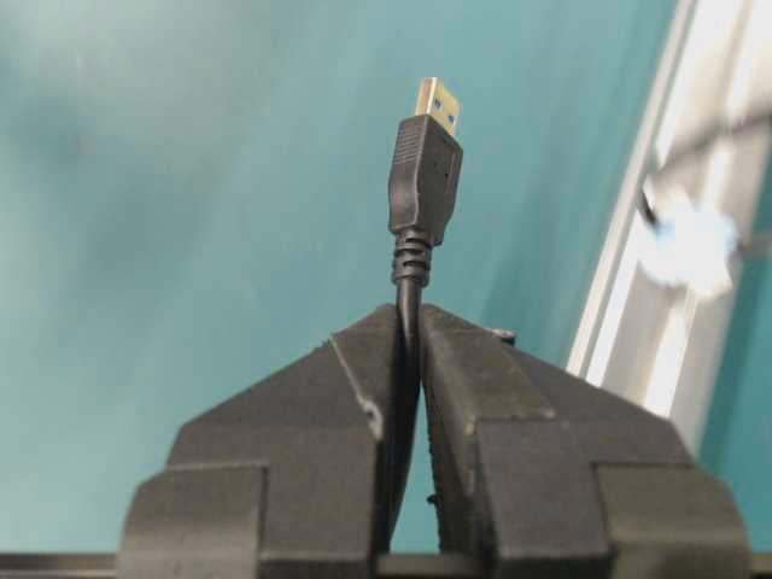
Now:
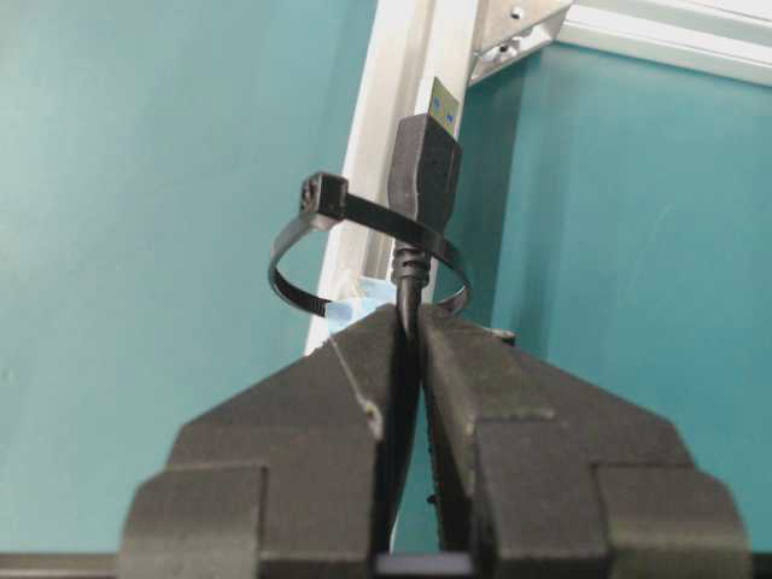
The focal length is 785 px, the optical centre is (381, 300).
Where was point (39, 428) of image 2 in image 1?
[340, 299]
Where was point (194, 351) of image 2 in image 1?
[487, 254]
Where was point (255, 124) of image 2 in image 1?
[556, 50]
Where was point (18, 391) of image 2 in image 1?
[323, 262]
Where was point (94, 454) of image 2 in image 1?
hidden
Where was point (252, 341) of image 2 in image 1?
[542, 254]
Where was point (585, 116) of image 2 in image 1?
out of view
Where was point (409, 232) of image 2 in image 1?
moved
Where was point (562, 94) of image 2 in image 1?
out of view
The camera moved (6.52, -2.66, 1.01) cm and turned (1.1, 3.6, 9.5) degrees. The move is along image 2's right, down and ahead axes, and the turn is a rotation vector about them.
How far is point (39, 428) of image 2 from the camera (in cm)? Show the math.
In image 1: (340, 299)
Lens distortion: small
Without the rotation = (340, 299) rotated by (-1.1, -3.6, -9.5) degrees = (292, 325)
Disparity in x = 292 - 39 = 253 px
Pixels from centre = 292 - 381 = -89 px
Depth = (focal length · move right - pixels from centre · move ahead) / disparity = (785 · 6.52 - (-89) · 1.01) / 253 = (5118.2 - (-89.89)) / 253 = 5208.09 / 253 = 20.6 cm
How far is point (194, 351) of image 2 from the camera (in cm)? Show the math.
In image 1: (487, 254)
Lens distortion: small
Without the rotation = (487, 254) rotated by (-1.1, -3.6, -9.5) degrees = (430, 257)
Disparity in x = 430 - 194 = 236 px
Pixels from centre = 430 - 381 = 49 px
Depth = (focal length · move right - pixels from centre · move ahead) / disparity = (785 · 6.52 - 49 · 1.01) / 236 = (5118.2 - 49.49) / 236 = 5068.71 / 236 = 21.5 cm
